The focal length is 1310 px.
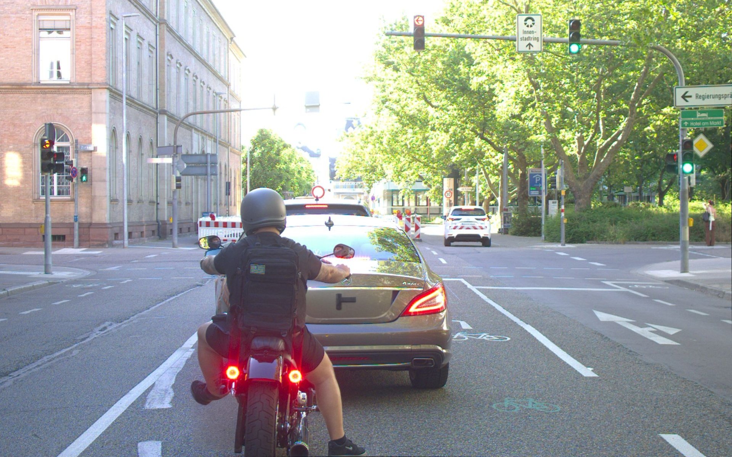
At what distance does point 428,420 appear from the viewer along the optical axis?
9.30m

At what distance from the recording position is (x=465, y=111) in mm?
70462

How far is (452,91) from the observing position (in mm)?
76956

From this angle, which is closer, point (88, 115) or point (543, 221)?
point (88, 115)

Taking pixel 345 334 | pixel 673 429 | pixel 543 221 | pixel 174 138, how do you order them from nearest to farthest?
pixel 673 429
pixel 345 334
pixel 174 138
pixel 543 221

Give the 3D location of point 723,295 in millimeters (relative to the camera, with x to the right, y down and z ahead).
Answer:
(6684, 1319, 24238)

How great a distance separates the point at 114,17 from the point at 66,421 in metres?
40.4

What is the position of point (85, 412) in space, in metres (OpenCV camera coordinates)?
(-2.09, 1.41, 9.79)

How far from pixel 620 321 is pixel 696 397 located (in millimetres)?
7207

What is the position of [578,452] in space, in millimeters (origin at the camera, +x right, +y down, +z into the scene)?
(1352, 1430, 8212)

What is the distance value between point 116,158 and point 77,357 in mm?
35547

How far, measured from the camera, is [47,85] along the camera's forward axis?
158ft

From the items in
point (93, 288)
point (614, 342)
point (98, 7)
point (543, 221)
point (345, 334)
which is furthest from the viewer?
point (543, 221)

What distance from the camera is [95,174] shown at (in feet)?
158

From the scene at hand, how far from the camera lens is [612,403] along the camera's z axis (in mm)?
10291

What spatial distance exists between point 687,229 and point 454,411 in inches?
1730

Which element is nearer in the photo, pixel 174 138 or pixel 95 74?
pixel 95 74

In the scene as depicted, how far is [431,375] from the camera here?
10.5 meters

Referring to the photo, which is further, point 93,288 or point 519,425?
point 93,288

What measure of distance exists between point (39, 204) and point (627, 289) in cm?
2907

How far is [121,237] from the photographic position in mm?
48372

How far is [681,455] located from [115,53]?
42.4 meters

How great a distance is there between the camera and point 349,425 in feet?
29.7
